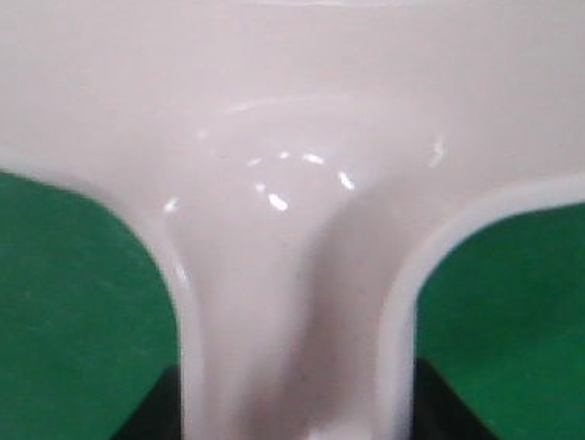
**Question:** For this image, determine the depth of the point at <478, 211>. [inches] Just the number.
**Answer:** 4.0

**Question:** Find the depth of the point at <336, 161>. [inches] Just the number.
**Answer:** 4.5

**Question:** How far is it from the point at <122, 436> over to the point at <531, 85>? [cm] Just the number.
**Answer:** 7.4

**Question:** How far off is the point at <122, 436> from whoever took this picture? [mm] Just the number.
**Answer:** 94

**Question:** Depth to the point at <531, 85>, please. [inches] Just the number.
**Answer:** 4.4

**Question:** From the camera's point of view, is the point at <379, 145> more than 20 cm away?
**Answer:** No.

